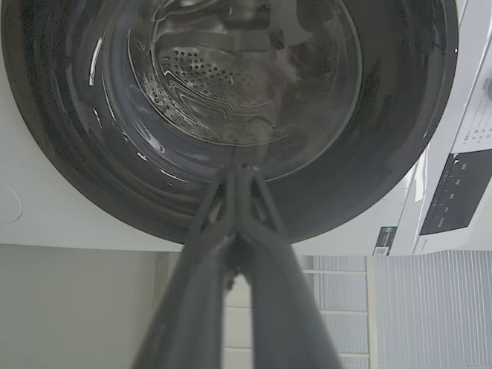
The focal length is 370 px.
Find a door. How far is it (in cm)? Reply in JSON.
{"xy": [69, 113], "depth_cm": 44.5}
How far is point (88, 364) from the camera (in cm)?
109.7
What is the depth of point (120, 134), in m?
0.485
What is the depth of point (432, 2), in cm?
35.2
